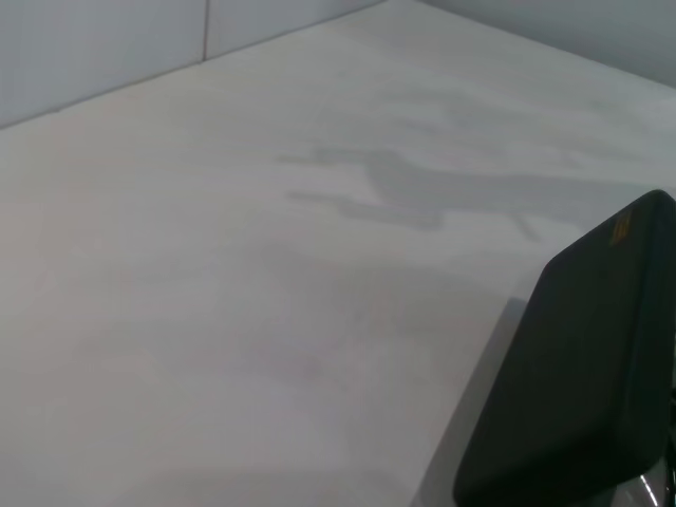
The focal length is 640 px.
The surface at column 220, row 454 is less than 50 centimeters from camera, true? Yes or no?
yes
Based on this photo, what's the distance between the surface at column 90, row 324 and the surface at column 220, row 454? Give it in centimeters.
8.1 centimeters
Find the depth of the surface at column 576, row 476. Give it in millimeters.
180 millimeters
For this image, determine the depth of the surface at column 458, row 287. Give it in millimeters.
330 millimeters
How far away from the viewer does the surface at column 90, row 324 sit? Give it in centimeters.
26.2 centimeters
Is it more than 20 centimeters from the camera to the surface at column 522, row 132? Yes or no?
yes
